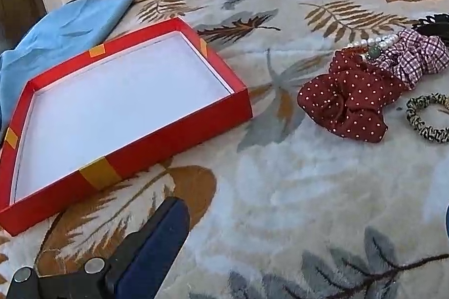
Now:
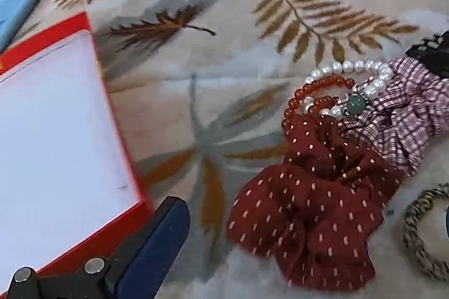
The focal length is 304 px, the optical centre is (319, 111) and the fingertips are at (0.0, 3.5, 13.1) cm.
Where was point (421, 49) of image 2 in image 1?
[418, 25]
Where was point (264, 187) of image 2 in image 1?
[319, 80]
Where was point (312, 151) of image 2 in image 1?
[347, 64]
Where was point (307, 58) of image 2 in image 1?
[344, 40]
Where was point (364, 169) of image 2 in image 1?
[380, 75]
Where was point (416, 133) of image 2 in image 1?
[412, 62]
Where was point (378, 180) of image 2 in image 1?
[388, 84]
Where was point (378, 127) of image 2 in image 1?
[389, 63]
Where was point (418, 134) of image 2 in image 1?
[413, 63]
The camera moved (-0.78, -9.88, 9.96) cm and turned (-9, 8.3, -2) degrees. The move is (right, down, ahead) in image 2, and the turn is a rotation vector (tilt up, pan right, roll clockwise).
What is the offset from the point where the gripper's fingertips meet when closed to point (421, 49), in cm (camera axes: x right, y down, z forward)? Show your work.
Match in image 1: (418, 25)
Lens distortion: small
Without the rotation = (418, 25) rotated by (9, -8.3, 2) degrees = (379, -22)
Parallax in y = -22 - 49 = -71 px
Pixels from centre = -22 - 111 = -133 px
Depth = (focal length * move down - pixels from centre * move ahead) / parallax = (304 * (-9.88) - (-133) * 9.96) / (-71) = (-3003.52 - (-1324.68)) / (-71) = -1678.84 / (-71) = 23.6 cm
Right of the camera: about 8.4 cm
Down from the camera: about -5.1 cm
From the fingertips = (right, down, depth) - fingertips = (8.4, -5.1, 23.6) - (0.0, 3.5, 13.1) = (8.4, -8.6, 10.5) cm
Between the fingers? no
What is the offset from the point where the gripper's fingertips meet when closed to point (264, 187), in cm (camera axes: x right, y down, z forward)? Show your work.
Match in image 1: (319, 80)
Lens distortion: small
Without the rotation = (319, 80) rotated by (9, -8.3, 2) degrees = (276, 29)
Parallax in y = 29 - 187 = -158 px
Pixels from centre = 29 - 111 = -82 px
Depth = (focal length * move down - pixels from centre * move ahead) / parallax = (304 * (-9.88) - (-82) * 9.96) / (-158) = (-3003.52 - (-816.72)) / (-158) = -2186.8 / (-158) = 13.8 cm
Right of the camera: about -2.6 cm
Down from the camera: about 3.6 cm
From the fingertips = (right, down, depth) - fingertips = (-2.6, 3.6, 13.8) - (0.0, 3.5, 13.1) = (-2.6, 0.1, 0.7) cm
Between the fingers? maybe
